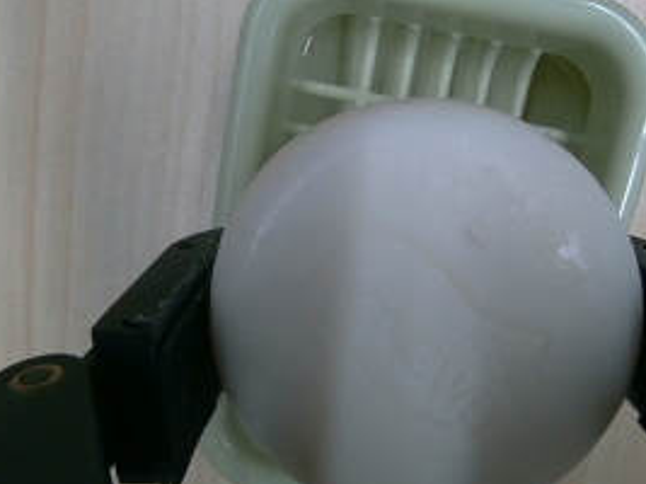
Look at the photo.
depth to the smooth white ball at (429,308) ... 6.8 centimeters
camera-nearest of the pale green square tray at (627,85) and pixel (6,315) ... the pale green square tray at (627,85)
farther object (pixel (560,395) | pixel (61,349)) ... pixel (61,349)
